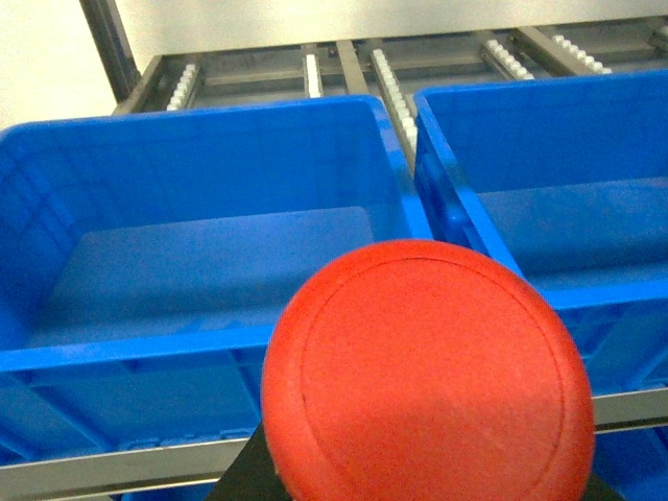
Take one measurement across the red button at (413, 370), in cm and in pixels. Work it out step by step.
Actual span ≈ 5.2 cm
Opposite edges: (264, 370), (583, 370)
Apparent span = 583 − 264 = 319 px
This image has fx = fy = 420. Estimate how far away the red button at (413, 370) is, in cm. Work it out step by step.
Distance from the camera = focal length × actual span / apparent span = 420 × 5.2 / 319 = 6.8 cm
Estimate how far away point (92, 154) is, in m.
0.489
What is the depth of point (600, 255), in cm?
51.3
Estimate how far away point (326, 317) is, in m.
0.074
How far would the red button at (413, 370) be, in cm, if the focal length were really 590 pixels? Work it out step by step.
Distance from the camera = focal length × actual span / apparent span = 590 × 5.2 / 319 = 9.6 cm
